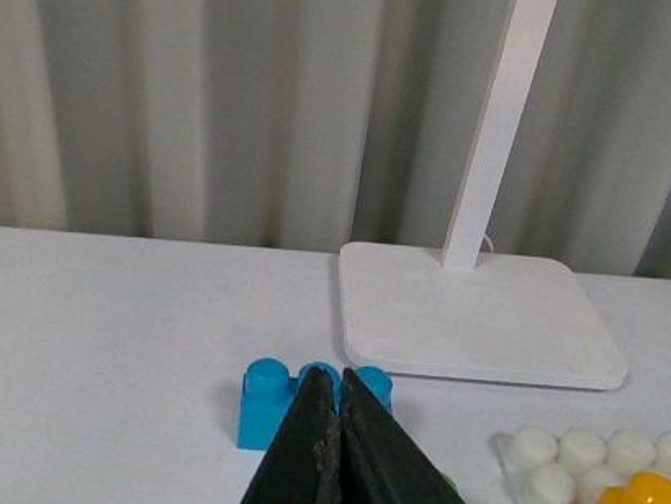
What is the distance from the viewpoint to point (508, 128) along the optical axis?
526mm

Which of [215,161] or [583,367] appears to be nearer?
[583,367]

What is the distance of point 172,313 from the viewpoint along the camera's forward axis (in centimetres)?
54.2

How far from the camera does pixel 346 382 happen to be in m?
0.092

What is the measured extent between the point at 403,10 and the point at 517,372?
0.330 meters

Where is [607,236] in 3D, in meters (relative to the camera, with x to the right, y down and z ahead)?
(0.274, -0.015, 0.695)

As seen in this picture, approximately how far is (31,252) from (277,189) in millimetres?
251

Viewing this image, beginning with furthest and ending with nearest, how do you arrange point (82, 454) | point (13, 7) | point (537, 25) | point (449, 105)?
point (449, 105) > point (13, 7) > point (537, 25) > point (82, 454)

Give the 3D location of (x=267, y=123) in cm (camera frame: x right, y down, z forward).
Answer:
(-6.7, -12.5, 64.0)

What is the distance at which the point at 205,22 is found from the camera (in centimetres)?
57.0

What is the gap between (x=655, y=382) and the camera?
54.9 centimetres

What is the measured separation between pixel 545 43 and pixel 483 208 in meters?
0.170

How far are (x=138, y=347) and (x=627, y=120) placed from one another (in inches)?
19.29

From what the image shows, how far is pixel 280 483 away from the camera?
71 millimetres

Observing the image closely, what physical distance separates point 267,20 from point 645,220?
411 mm

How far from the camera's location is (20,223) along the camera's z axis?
663 mm

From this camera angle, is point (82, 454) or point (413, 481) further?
point (82, 454)

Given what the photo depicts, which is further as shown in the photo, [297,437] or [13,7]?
[13,7]

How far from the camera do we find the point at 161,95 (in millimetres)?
597

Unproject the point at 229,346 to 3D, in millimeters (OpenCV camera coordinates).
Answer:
(-84, 75, 514)

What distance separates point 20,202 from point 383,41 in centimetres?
39.7

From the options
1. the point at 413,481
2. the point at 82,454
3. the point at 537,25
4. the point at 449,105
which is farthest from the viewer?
the point at 449,105

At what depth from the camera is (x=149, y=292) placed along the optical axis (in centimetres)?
56.7
